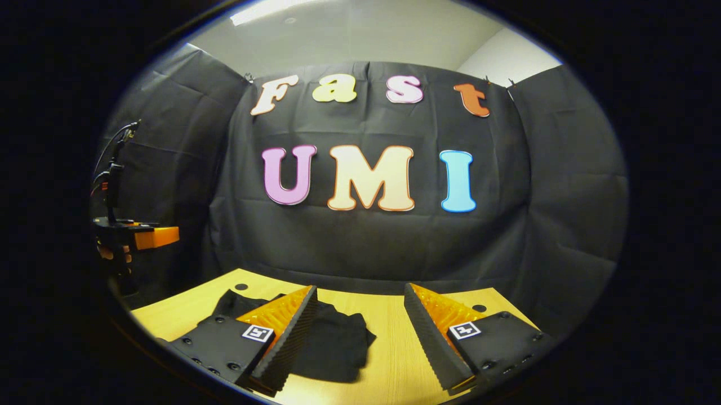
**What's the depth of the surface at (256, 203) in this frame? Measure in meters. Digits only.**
0.810

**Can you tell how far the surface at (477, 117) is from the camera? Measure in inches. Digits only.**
25.7

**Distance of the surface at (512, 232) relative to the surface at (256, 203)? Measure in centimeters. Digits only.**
125.6

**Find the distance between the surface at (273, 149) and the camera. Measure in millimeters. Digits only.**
777

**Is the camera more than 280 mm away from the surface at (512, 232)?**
yes

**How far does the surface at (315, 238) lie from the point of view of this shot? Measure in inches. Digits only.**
31.1

